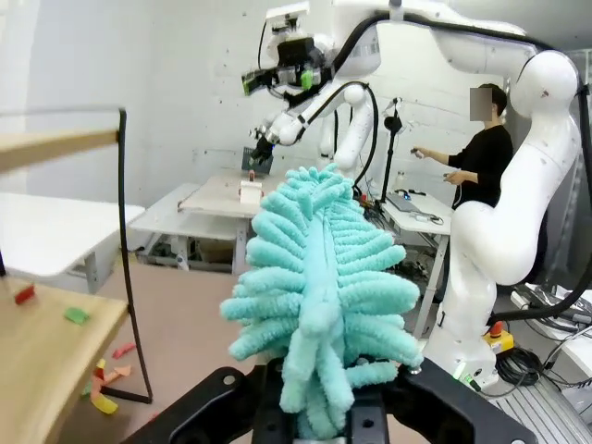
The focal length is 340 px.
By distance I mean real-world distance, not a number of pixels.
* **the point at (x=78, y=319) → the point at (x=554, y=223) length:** 373.6 centimetres
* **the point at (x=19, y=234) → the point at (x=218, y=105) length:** 246.4 centimetres
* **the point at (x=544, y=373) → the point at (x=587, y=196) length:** 269.6 centimetres
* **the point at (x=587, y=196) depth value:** 227.4 centimetres
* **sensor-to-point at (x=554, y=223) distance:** 270.9 centimetres
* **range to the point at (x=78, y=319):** 27.6 centimetres
